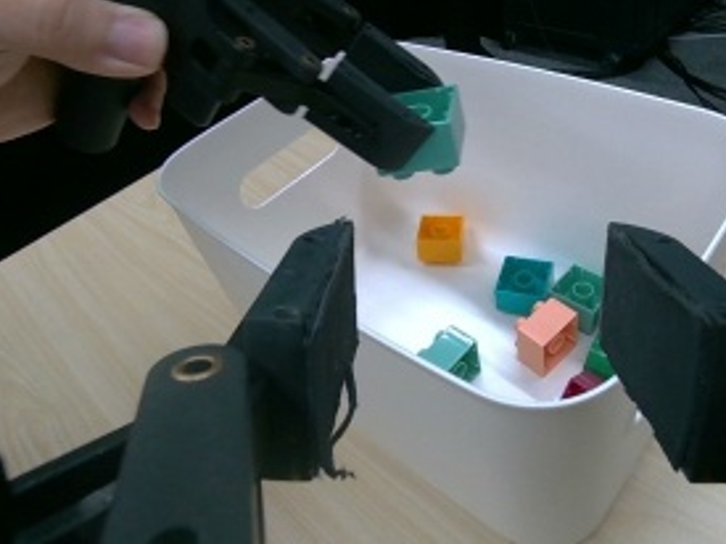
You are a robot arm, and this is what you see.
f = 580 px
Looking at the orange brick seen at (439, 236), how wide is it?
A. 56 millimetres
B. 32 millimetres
B.
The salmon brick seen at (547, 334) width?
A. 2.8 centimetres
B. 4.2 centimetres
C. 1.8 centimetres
B.
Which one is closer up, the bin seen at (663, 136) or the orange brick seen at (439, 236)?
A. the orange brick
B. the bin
B.
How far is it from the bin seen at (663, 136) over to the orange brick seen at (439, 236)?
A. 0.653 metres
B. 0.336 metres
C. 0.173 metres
C.
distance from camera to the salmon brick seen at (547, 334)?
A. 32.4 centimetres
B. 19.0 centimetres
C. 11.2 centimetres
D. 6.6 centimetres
A.
